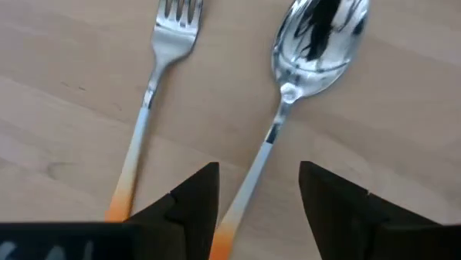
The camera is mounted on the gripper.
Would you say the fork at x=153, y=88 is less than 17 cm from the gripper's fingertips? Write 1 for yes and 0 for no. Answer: 1
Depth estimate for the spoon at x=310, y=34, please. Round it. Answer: The range from the camera to the spoon at x=310, y=34 is 12 cm.
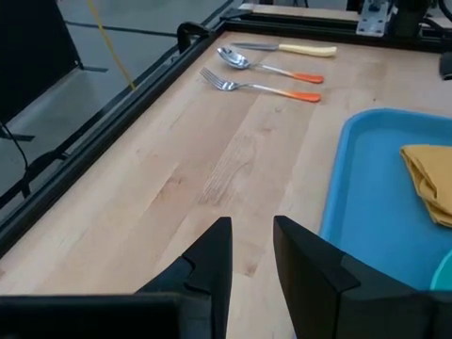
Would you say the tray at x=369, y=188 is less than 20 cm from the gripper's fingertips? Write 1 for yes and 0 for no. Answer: 0
